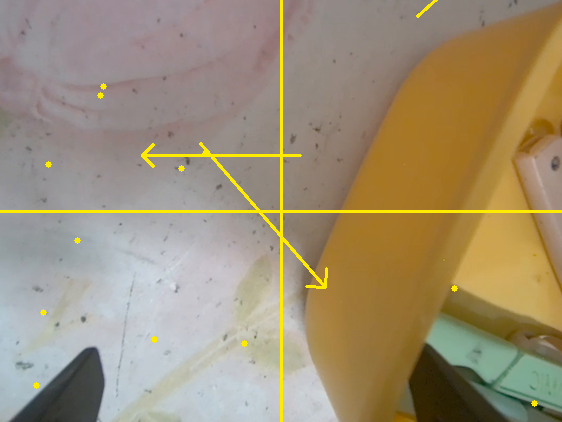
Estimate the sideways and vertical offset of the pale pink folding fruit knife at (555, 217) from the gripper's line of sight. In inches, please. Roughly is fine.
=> 5 in right, 0 in up
